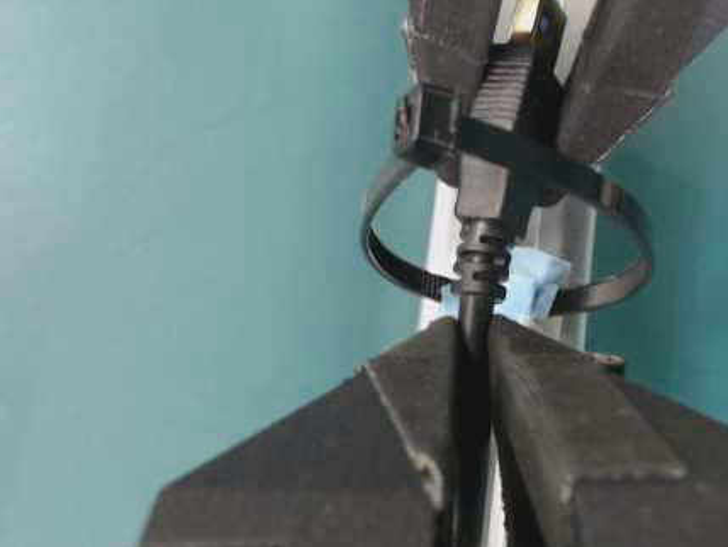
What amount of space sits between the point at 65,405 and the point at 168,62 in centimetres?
7.4

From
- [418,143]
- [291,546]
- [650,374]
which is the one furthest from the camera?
[650,374]

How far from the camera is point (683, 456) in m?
0.09

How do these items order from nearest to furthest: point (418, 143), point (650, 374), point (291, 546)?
point (291, 546) < point (418, 143) < point (650, 374)

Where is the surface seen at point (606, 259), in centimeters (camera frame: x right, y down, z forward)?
(4.9, -0.3, 21.9)

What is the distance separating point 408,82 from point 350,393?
0.13m

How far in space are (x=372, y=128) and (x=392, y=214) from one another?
0.02 meters

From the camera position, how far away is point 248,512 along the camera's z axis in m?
0.08

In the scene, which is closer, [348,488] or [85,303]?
[348,488]

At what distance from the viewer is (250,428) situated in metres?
0.21

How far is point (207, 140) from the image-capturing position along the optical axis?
22.8 cm

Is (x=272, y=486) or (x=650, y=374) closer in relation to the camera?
(x=272, y=486)

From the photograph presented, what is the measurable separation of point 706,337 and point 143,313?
11.0cm

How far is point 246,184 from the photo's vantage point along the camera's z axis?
0.738 ft

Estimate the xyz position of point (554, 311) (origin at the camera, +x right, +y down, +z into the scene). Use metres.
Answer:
(0.032, 0.006, 0.186)

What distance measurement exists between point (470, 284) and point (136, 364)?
0.08 metres

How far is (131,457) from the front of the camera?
0.21 meters

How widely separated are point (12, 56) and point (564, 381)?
0.17 metres

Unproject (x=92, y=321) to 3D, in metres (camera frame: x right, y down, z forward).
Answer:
(-0.052, 0.009, 0.216)

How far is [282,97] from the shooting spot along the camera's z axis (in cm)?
23.1

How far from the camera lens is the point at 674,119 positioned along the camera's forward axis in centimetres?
23.0

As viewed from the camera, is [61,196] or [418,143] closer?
[418,143]

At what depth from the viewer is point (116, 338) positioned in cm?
21.5
